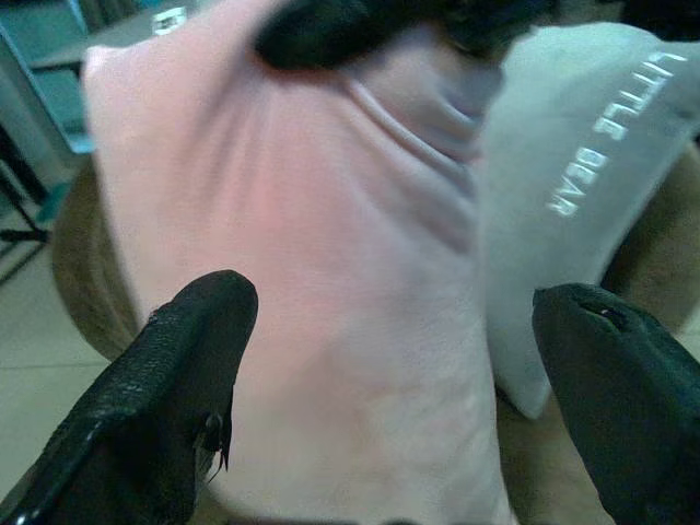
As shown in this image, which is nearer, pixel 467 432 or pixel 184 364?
pixel 184 364

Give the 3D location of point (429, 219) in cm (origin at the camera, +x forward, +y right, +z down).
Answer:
(22.8, 3.8, -2.2)

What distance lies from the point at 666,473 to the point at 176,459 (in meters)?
0.07

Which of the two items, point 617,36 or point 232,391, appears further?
point 617,36

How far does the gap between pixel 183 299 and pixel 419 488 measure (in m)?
0.27

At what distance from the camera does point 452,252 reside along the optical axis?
24.4 cm

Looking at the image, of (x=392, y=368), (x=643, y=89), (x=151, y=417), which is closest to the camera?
(x=151, y=417)

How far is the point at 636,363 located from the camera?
70mm

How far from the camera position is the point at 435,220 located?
229 mm

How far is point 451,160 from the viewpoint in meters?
0.21

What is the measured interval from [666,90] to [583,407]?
431mm

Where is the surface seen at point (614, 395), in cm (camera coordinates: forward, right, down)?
(7.4, 4.3, 2.2)

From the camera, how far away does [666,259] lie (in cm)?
52.8

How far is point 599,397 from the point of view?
0.08 meters

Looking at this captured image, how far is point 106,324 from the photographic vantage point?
0.60 metres

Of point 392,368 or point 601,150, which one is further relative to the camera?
point 601,150

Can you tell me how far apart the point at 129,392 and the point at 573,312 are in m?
0.08

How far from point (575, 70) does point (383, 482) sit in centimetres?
42.5

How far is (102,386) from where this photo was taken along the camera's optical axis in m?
0.06

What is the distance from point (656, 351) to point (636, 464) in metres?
0.02

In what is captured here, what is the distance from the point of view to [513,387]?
0.53m

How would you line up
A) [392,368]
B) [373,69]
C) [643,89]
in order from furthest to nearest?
1. [643,89]
2. [392,368]
3. [373,69]

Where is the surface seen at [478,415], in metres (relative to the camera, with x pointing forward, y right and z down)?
(0.289, 0.080, 0.098)
